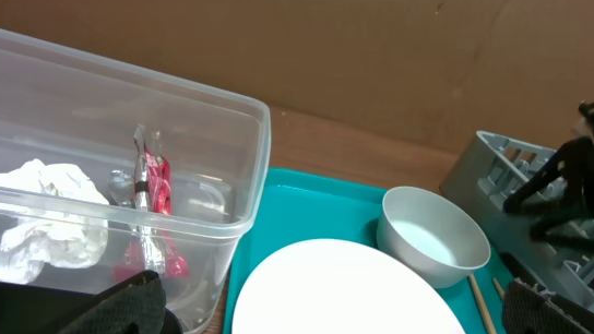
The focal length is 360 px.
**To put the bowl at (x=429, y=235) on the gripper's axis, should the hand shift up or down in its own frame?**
down

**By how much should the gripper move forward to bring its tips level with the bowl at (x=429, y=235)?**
0.264 m

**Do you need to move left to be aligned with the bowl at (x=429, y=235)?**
nope

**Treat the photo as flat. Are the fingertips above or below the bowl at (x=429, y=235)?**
below

